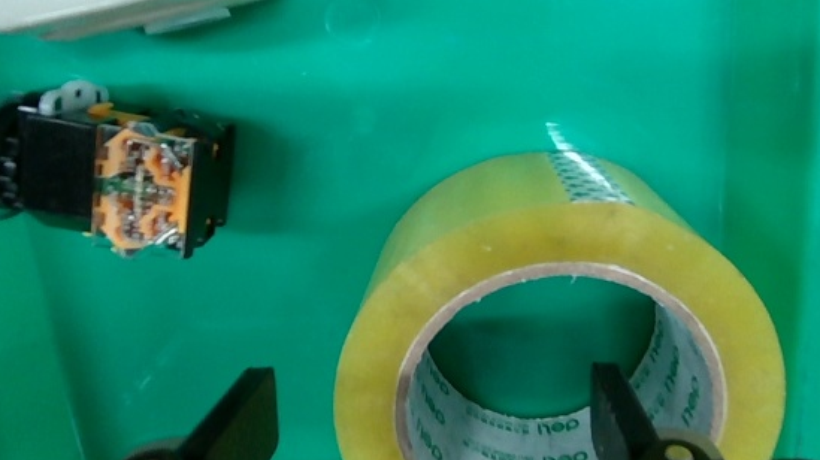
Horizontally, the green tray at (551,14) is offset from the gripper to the right.
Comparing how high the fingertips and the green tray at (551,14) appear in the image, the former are lower.
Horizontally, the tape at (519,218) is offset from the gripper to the right.
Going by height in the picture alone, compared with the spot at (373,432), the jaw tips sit higher.
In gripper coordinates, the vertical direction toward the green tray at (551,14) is up.
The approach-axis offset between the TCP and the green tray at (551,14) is 7 mm.
